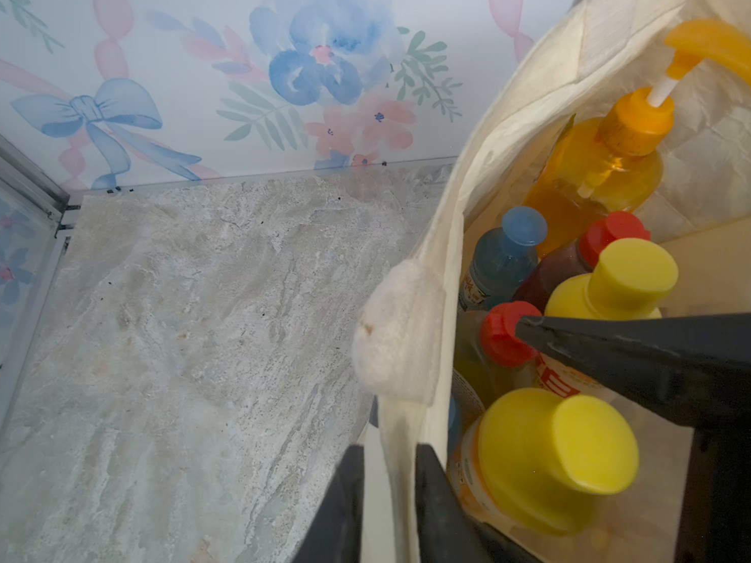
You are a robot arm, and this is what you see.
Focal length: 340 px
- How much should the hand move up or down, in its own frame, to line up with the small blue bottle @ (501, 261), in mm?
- Down by 26 millimetres
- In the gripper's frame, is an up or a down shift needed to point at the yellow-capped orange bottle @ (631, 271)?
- Up
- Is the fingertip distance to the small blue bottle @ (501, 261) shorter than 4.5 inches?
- No
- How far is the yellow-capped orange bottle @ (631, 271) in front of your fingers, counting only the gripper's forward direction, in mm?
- Approximately 65 millimetres
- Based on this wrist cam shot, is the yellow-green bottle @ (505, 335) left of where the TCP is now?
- No
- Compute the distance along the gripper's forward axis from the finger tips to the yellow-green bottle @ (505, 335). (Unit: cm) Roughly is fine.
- Approximately 8 centimetres
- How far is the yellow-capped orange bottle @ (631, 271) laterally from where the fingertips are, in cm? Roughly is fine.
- Right by 10 centimetres
